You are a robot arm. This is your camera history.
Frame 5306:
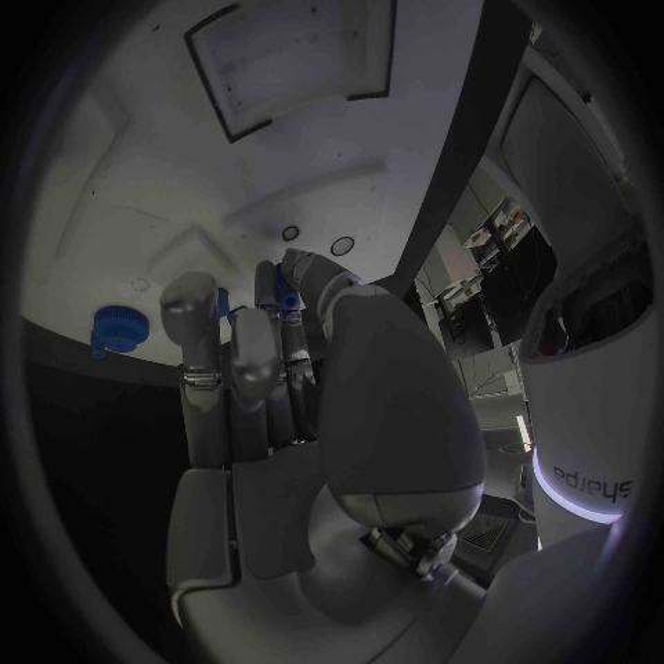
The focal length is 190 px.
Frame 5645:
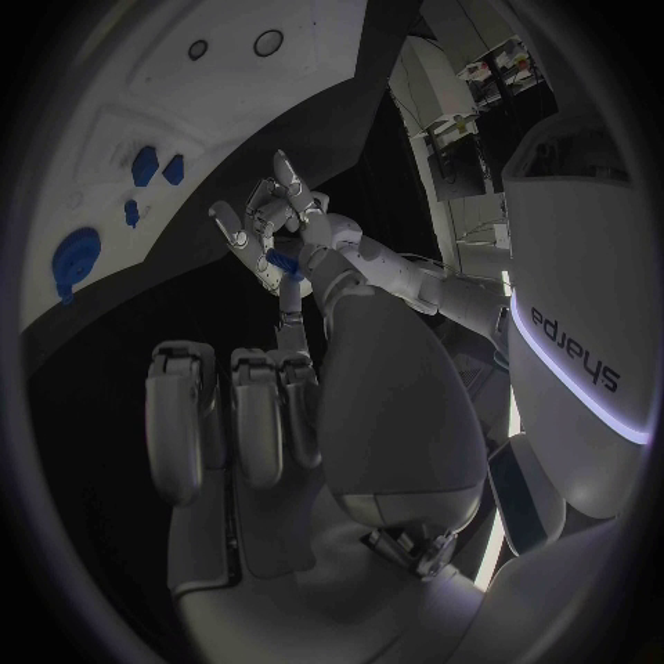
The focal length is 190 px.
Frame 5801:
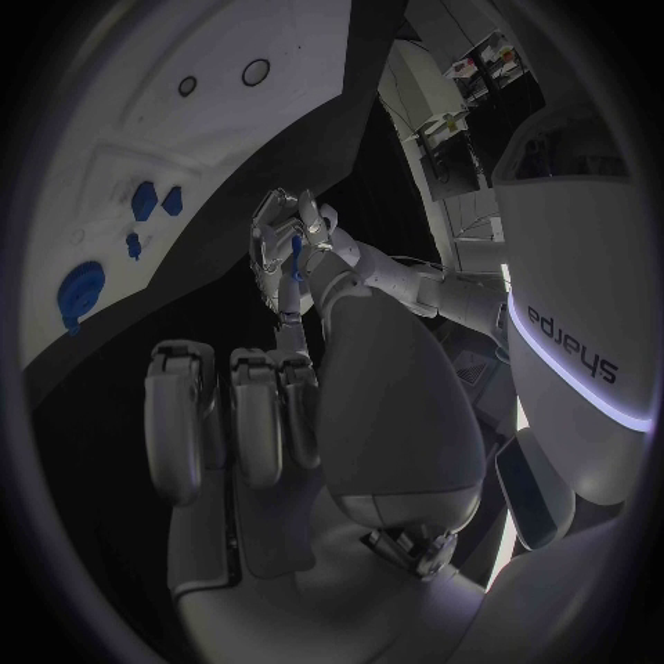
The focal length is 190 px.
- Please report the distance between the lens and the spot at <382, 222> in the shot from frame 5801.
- 124.4 cm
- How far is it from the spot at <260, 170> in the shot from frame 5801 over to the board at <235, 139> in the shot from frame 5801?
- 10.1 cm
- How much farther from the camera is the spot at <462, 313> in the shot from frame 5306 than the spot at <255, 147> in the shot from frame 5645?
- 109.7 cm
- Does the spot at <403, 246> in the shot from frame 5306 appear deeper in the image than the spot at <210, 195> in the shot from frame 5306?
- yes
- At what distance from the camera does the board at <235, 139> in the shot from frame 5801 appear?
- 13.0 cm
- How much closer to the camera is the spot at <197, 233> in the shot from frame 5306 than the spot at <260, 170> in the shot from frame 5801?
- 12.8 cm
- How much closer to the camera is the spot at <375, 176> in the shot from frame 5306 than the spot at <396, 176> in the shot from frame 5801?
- 104.0 cm
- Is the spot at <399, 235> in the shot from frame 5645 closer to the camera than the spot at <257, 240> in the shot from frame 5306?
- no
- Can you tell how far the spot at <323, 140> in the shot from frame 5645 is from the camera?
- 27.3 cm
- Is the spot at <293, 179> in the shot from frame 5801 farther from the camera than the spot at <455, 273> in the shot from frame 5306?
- no
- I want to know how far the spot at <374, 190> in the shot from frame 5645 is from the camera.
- 119.8 cm
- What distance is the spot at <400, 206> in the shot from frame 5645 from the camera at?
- 120.1 cm
